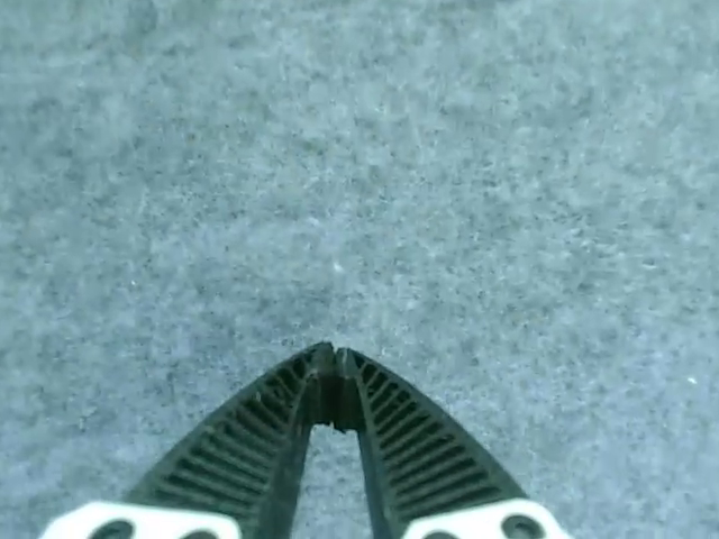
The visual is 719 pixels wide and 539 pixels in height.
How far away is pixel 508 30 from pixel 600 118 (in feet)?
0.13

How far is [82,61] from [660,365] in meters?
0.20

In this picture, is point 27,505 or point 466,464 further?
point 27,505

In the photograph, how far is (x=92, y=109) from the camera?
6.21 inches

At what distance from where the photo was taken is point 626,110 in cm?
15.4

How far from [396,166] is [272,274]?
49mm

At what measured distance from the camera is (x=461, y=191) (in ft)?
0.49

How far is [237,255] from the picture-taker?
14.9 centimetres

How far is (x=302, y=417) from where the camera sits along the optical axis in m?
0.10

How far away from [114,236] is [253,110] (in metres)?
0.06

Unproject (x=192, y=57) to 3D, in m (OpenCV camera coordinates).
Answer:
(-0.057, -0.067, 0.159)

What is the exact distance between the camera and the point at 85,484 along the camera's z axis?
14.0 centimetres

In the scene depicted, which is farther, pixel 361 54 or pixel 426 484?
pixel 361 54

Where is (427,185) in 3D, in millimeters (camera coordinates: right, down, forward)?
(16, -25, 151)

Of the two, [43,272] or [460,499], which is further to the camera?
[43,272]

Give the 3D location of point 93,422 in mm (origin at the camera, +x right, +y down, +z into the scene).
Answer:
(-78, 43, 143)

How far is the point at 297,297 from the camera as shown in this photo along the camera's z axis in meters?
0.15

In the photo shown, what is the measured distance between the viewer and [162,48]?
0.16 meters

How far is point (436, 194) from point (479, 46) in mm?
50

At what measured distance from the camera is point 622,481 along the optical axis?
0.451 feet

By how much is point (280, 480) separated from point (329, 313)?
0.06 meters
